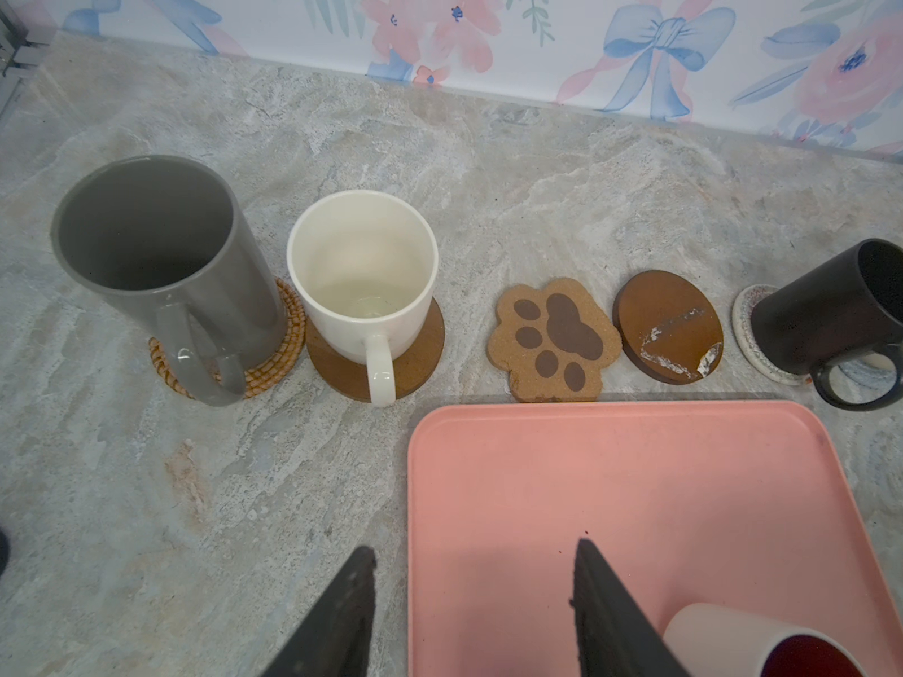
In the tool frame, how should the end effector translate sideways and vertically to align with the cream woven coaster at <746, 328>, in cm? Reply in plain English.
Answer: To line the gripper up with the cream woven coaster at <746, 328> in its own frame, it should move 26.9cm right and 6.5cm down.
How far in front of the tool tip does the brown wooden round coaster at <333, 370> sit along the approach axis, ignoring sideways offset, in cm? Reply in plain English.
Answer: Only counting the approach direction, the brown wooden round coaster at <333, 370> is forward of the fingertip plane by 18.2cm.
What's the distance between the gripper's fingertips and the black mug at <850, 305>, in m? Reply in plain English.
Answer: Measured from the fingertips, the black mug at <850, 305> is 0.380m away.
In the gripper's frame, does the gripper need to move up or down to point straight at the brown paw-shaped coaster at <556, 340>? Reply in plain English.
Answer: For pointing at the brown paw-shaped coaster at <556, 340>, the required vertical shift in the gripper's frame is down.
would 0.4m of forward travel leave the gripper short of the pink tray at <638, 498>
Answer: no
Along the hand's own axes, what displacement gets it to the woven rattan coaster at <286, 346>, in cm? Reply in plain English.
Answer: Using the gripper's own axes, the move from the fingertips to the woven rattan coaster at <286, 346> is 13.8cm left, 4.3cm down and 19.3cm forward.
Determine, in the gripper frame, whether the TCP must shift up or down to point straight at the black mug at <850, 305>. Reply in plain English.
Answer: To aim directly at the black mug at <850, 305>, the end effector must shift, in its own frame, down.
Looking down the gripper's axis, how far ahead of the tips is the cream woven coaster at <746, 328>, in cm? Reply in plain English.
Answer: Along where the gripper points, the separation between its tips and the cream woven coaster at <746, 328> is 27.2cm.
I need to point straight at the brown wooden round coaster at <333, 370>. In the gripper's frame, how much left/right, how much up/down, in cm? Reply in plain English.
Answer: The in-plane displacement from the gripper axis to the brown wooden round coaster at <333, 370> amounts to 10.1cm left and 5.6cm down.
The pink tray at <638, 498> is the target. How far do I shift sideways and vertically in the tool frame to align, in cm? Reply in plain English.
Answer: The alignment correction needed for the pink tray at <638, 498> in the end effector's frame is 13.1cm right and 14.6cm down.
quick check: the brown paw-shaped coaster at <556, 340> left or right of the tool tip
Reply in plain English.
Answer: The side of the gripper that the brown paw-shaped coaster at <556, 340> is on is the right.
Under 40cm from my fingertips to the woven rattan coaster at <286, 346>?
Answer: yes
